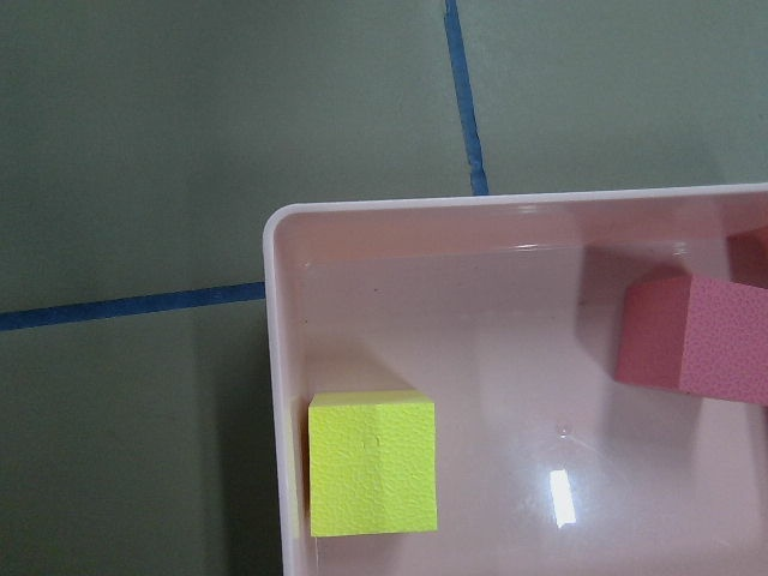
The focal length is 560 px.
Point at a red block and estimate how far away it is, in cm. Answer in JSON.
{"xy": [694, 330], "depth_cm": 29.0}
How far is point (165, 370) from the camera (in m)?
0.321
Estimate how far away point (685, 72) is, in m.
0.374
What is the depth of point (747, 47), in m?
0.381
